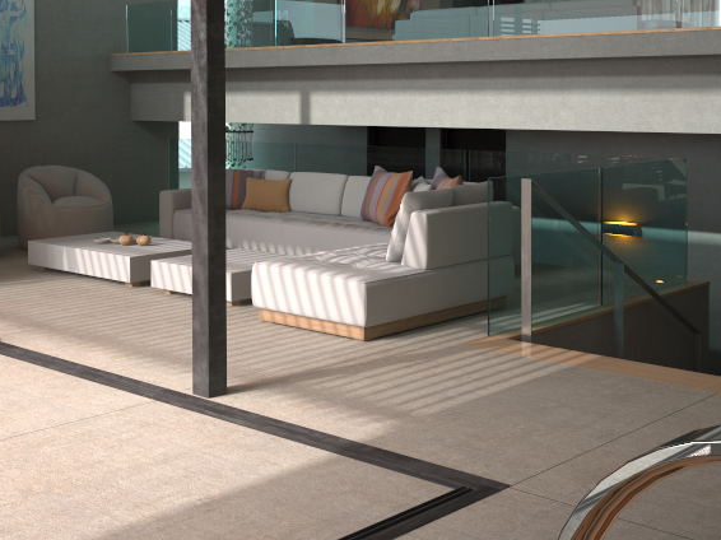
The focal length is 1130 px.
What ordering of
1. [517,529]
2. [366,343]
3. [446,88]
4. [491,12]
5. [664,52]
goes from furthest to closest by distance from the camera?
1. [491,12]
2. [446,88]
3. [664,52]
4. [366,343]
5. [517,529]

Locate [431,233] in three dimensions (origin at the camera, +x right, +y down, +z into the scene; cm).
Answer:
(45, -24, 724)

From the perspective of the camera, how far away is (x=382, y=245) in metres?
8.23

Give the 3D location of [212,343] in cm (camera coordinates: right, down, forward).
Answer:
(-73, 36, 564)

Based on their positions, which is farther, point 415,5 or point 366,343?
point 415,5

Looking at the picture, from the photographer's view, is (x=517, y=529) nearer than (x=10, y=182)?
Yes

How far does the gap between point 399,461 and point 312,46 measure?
643cm

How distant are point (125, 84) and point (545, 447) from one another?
29.7 feet

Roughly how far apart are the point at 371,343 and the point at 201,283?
5.22 ft

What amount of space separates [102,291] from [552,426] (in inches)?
175

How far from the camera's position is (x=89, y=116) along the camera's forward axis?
40.9 feet

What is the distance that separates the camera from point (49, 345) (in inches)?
267

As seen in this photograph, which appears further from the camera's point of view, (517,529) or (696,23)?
(696,23)

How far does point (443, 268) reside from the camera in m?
7.39

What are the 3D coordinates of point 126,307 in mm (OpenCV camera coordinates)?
(-1649, 262, 7983)

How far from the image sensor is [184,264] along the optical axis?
832 centimetres

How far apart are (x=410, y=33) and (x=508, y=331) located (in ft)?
12.1

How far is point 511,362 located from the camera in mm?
6446

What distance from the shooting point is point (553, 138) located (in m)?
11.1

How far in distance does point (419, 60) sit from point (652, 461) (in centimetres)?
929

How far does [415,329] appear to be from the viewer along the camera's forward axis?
7306 millimetres

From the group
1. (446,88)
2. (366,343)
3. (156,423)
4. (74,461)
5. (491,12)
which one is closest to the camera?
(74,461)

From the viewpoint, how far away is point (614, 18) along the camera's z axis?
8622 mm
